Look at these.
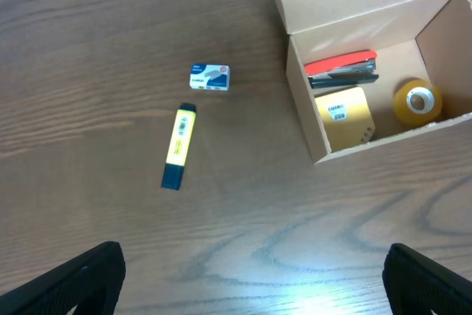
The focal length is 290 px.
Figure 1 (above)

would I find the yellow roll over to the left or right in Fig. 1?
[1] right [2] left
1
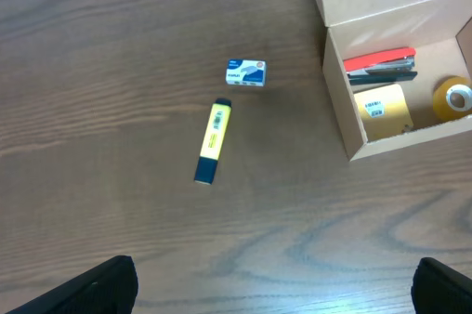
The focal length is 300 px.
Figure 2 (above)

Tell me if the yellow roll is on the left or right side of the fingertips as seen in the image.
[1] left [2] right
2
